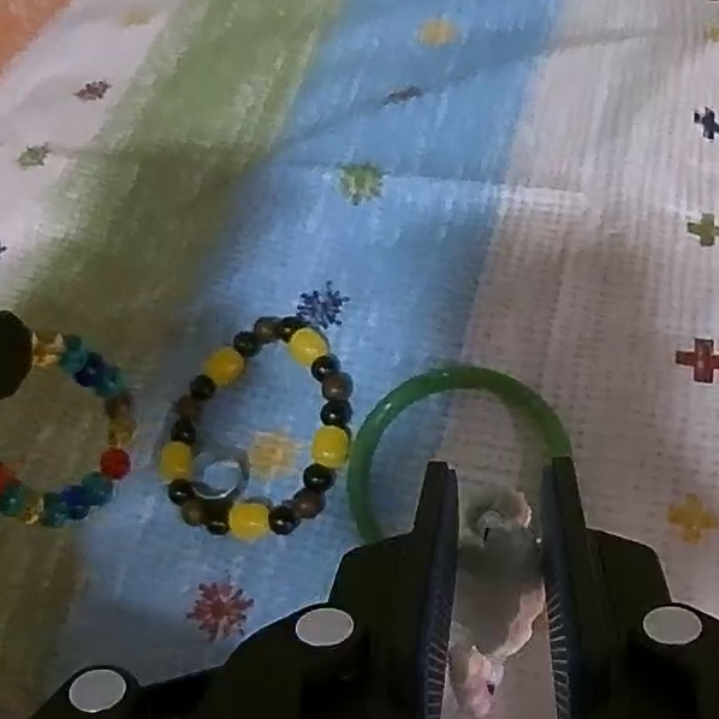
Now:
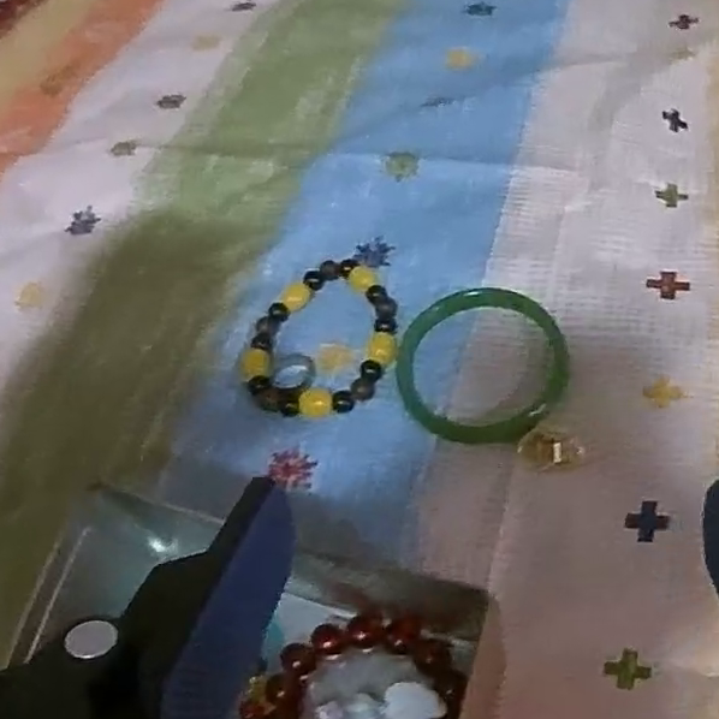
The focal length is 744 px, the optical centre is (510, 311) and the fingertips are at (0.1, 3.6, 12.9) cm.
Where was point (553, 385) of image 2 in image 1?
[551, 504]
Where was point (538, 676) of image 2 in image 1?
out of view
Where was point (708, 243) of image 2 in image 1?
out of view
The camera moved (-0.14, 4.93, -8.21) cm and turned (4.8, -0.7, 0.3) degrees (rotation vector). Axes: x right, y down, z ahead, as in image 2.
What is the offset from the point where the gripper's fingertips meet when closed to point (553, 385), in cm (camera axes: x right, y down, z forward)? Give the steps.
Same point in image 1: (551, 504)
Lens distortion: small
Corrected for the turn = (551, 504) rotated by (-4.8, 0.7, -0.3) degrees = (563, 572)
Disparity in y = 572 - 385 = 187 px
Pixels from centre = 572 - 311 = 261 px
Depth = (focal length * move down - pixels from centre * move ahead) / disparity = (744 * 4.93 - 261 * (-8.21)) / 187 = (3667.92 - (-2142.81)) / 187 = 5810.73 / 187 = 31.1 cm
Right of the camera = (x - centre x) * depth / focal length = (553 - 510) * 31.1 / 744 = 1.8 cm
Down from the camera = (y - centre y) * depth / focal length = (385 - 311) * 31.1 / 744 = 3.1 cm
Offset = (right, down, depth) - fingertips = (1.8, 3.1, 31.1) - (0.1, 3.6, 12.9) = (1.7, -0.5, 18.2) cm
Between the fingers? no
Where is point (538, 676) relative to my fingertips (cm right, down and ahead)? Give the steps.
Same point in image 1: out of view, so can't triangulate
Depth: about 23.2 cm
Right of the camera: about 0.9 cm
Down from the camera: about 12.5 cm
Offset = (right, down, depth) - fingertips = (0.9, 12.5, 23.2) - (0.1, 3.6, 12.9) = (0.8, 8.9, 10.3) cm
Between the fingers? no
